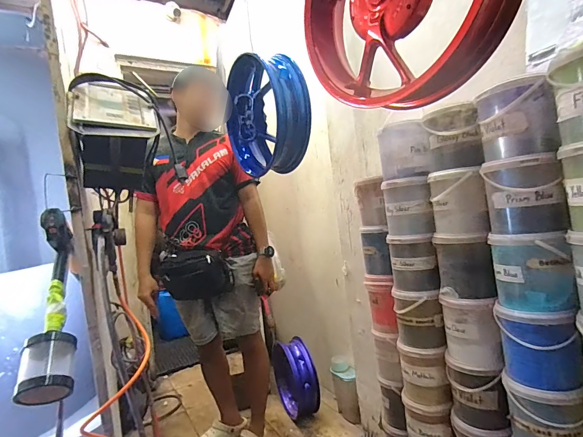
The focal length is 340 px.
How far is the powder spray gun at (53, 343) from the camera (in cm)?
65.7
